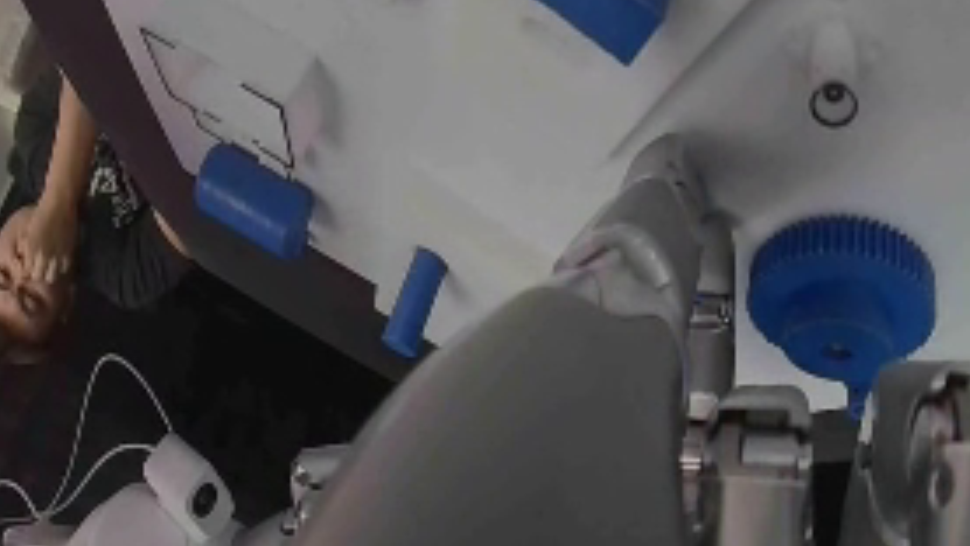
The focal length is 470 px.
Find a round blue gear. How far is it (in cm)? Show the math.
Position in the image: (831, 299)
Opposite edges: (788, 354), (898, 231)
Apparent span = √((898 − 788)² + (354 − 231)²) = 165 px
Actual span ≈ 4.5 cm
Depth = focal length × actual span / apparent span = 470 × 4.5 / 165 = 12.8 cm
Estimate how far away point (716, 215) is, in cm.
13.5
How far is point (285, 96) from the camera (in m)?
0.132
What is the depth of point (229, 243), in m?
0.408
